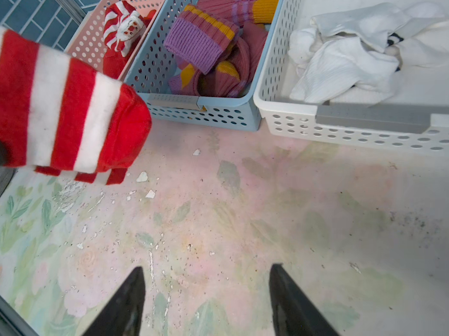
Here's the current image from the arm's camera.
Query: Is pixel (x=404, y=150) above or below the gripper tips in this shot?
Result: above
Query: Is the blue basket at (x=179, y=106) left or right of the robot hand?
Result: left
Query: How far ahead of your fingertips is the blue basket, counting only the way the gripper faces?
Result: around 21.5 centimetres
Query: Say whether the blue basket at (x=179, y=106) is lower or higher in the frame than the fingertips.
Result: higher
